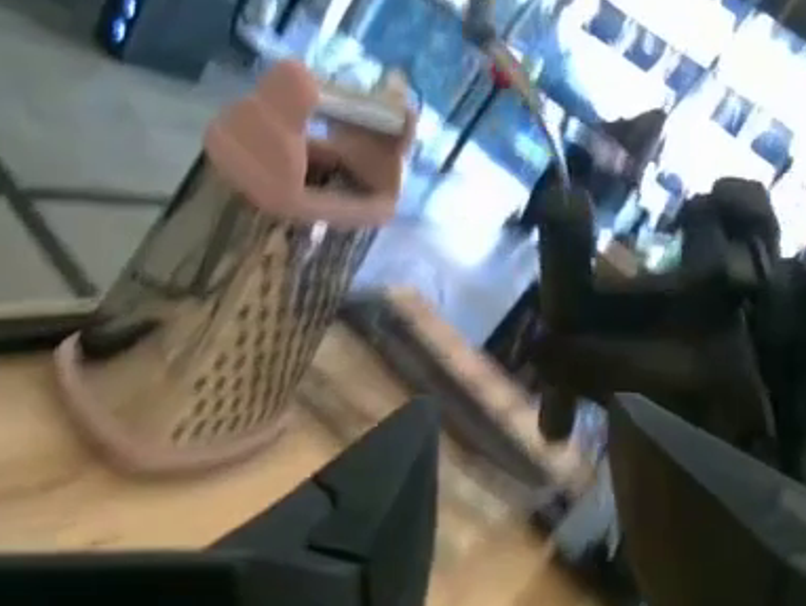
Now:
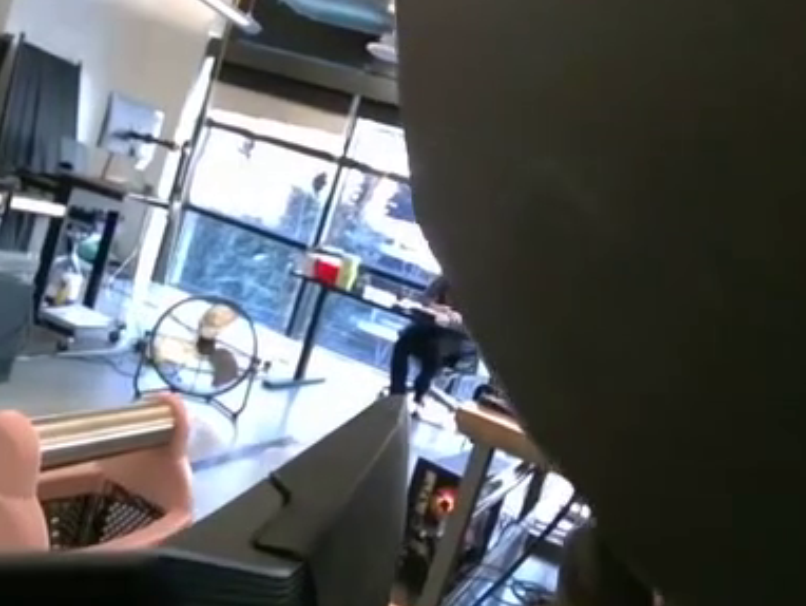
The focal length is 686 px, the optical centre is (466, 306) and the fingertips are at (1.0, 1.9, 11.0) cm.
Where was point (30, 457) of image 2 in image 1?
[310, 101]
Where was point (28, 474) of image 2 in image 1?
[304, 115]
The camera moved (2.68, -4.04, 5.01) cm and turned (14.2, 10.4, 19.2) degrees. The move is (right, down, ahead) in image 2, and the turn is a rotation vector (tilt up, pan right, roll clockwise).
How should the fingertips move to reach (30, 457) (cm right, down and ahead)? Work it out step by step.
Same point in image 1: (310, 101)
Lens distortion: small
Corrected for the turn = (310, 101) rotated by (-14.2, -10.4, -19.2) degrees = (147, 352)
Parallax in x = 147 - 30 = 117 px
Pixels from centre = 147 - 466 = -319 px
Depth = (focal length * move right - pixels from centre * move ahead) / parallax = (686 * 2.68 - (-319) * 5.01) / 117 = (1838.48 - (-1598.19)) / 117 = 3436.67 / 117 = 29.4 cm
Right of the camera: about -18.9 cm
Down from the camera: about 6.5 cm
Offset = (right, down, depth) - fingertips = (-18.9, 6.5, 29.4) - (1.0, 1.9, 11.0) = (-19.9, 4.6, 18.4) cm
Between the fingers? no
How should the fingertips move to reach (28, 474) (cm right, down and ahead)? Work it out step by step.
Same point in image 1: (304, 115)
Lens distortion: small
Corrected for the turn = (304, 115) rotated by (-14.2, -10.4, -19.2) degrees = (145, 367)
Parallax in x = 145 - 28 = 117 px
Pixels from centre = 145 - 466 = -321 px
Depth = (focal length * move right - pixels from centre * move ahead) / parallax = (686 * 2.68 - (-321) * 5.01) / 117 = (1838.48 - (-1608.21)) / 117 = 3446.69 / 117 = 29.5 cm
Right of the camera: about -19.1 cm
Down from the camera: about 7.3 cm
Offset = (right, down, depth) - fingertips = (-19.1, 7.3, 29.5) - (1.0, 1.9, 11.0) = (-20.1, 5.4, 18.5) cm
Between the fingers? no
